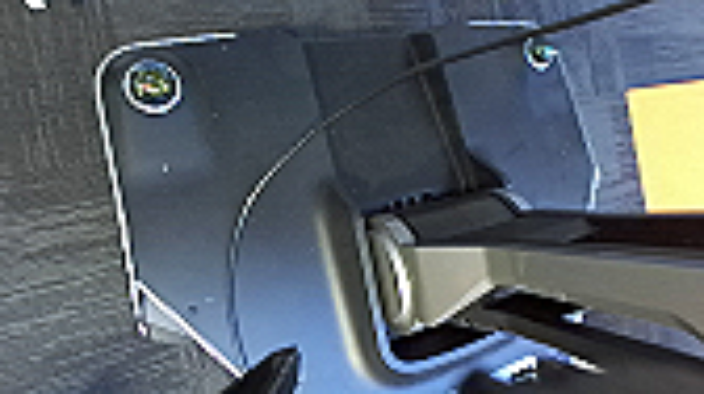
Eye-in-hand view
(1) Does the camera see the point at column 446, row 241 from a shorter distance than the point at column 463, row 203? (Y/N)
Solution: Y
(2) Does the camera see the point at column 609, row 144 from a shorter distance than the point at column 52, row 287? (Y/N)
Solution: N
(3) Does the camera see the point at column 651, row 56 from a shorter distance than the point at column 282, row 52? (Y/N)
Solution: N
(4) From the point at column 463, row 270, how far is the point at column 651, row 56, in cm? No need to be exact.
Solution: The distance is about 125 centimeters.
(5) What's the range from the camera to the point at column 463, row 270, in cm? No need to be exact.
Solution: 29 centimeters or so.
